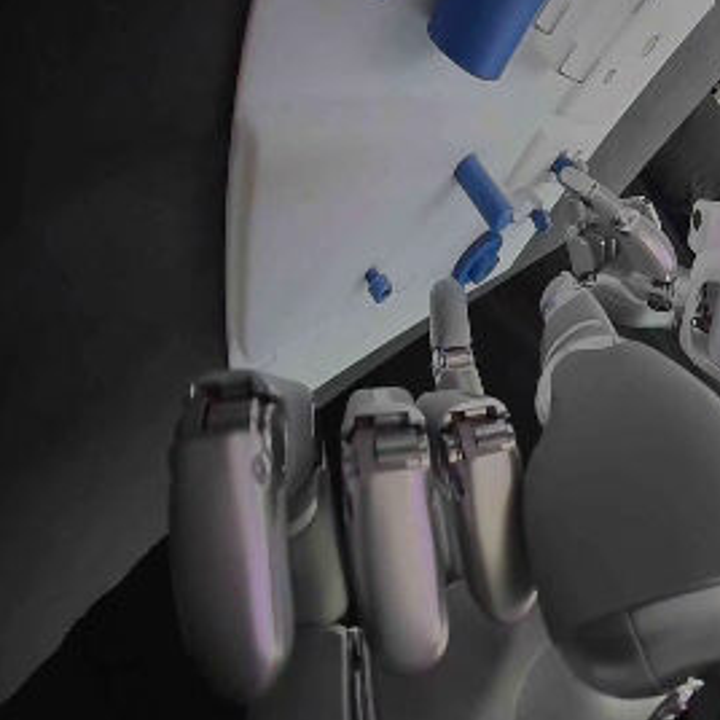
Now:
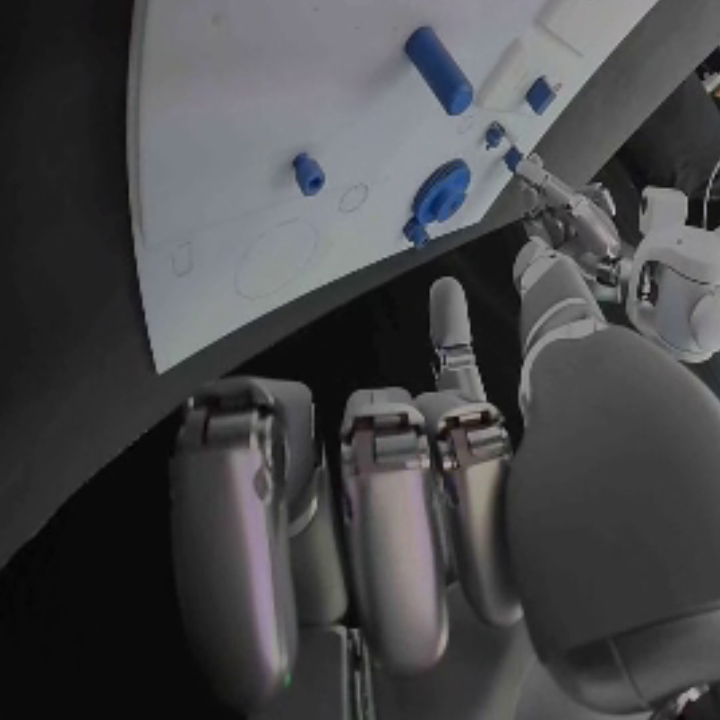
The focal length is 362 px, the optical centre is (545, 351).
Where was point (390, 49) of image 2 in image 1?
[442, 181]
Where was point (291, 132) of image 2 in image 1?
[362, 258]
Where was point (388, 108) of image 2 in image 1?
[438, 219]
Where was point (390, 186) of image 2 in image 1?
[435, 267]
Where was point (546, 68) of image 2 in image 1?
[567, 143]
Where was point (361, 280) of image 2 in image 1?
[406, 337]
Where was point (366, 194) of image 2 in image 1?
[416, 276]
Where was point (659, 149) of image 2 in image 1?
[675, 167]
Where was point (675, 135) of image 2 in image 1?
[690, 151]
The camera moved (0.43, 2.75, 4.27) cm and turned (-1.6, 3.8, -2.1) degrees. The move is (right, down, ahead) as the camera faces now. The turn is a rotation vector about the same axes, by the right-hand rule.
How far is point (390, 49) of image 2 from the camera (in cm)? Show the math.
In image 1: (442, 181)
Lens distortion: too large to triangulate
Estimated depth: about 13.2 cm
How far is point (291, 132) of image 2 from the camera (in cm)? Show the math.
In image 1: (362, 258)
Lens distortion: too large to triangulate
Estimated depth: about 12.1 cm
